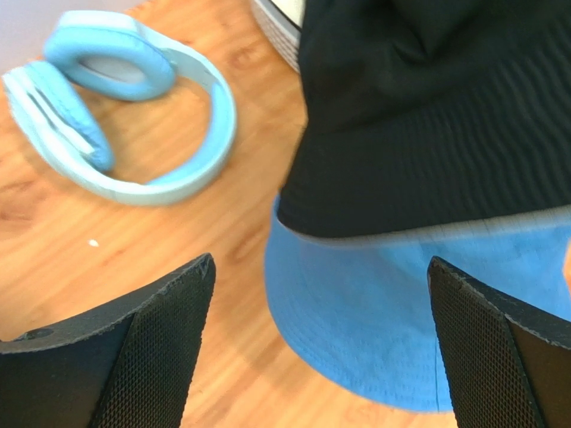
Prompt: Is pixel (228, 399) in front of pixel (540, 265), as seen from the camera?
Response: no

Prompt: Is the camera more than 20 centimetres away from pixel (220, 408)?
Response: yes

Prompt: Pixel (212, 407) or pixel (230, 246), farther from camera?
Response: pixel (230, 246)

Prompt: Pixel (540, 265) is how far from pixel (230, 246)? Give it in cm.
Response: 29.1 centimetres

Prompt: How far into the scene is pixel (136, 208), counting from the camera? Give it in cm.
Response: 42.1 centimetres

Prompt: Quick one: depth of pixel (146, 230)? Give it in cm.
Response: 41.2 centimetres

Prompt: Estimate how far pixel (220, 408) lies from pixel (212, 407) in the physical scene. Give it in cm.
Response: 0.7 centimetres

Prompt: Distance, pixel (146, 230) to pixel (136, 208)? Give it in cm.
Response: 2.8 centimetres

